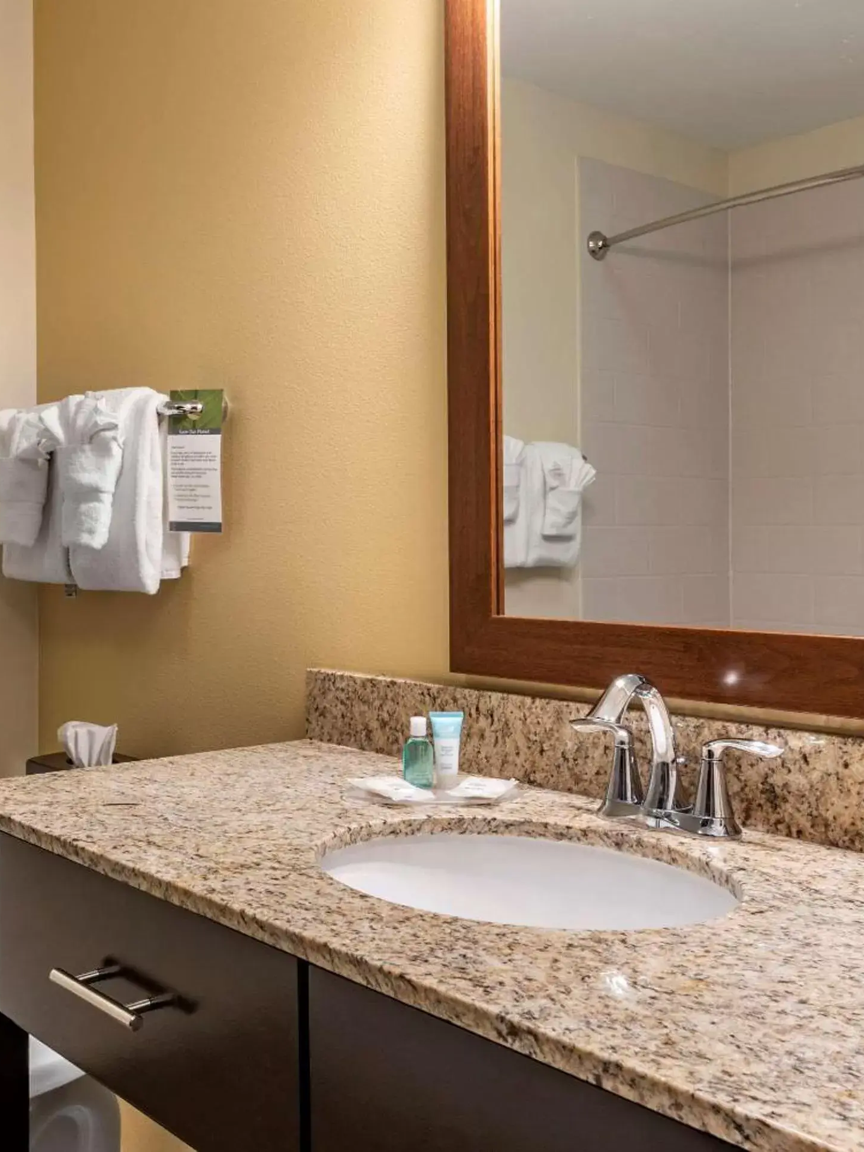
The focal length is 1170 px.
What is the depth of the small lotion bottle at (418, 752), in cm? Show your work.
Endpoints: (418, 715), (418, 787)
Physical span: about 7.7 cm
Apparent span = 787 - 715 = 72 px
Depth = focal length * physical span / apparent span = 1170 * 7.7 / 72 = 125.1 cm
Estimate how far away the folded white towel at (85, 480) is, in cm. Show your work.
Endpoints: (92, 392), (87, 548)
Physical span: about 23.7 cm
Apparent span = sqrt((92 - 87)^2 + (548 - 392)^2) = 156 px
Depth = focal length * physical span / apparent span = 1170 * 23.7 / 156 = 177.8 cm
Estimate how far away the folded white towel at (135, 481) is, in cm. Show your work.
Endpoints: (105, 390), (131, 591)
Physical span: about 31.0 cm
Apparent span = sqrt((131 - 105)^2 + (591 - 390)^2) = 203 px
Depth = focal length * physical span / apparent span = 1170 * 31.0 / 203 = 178.7 cm
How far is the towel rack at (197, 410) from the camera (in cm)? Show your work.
Endpoints: (158, 409), (228, 409)
Physical span: about 10.8 cm
Apparent span = 228 - 158 = 70 px
Depth = focal length * physical span / apparent span = 1170 * 10.8 / 70 = 180.5 cm
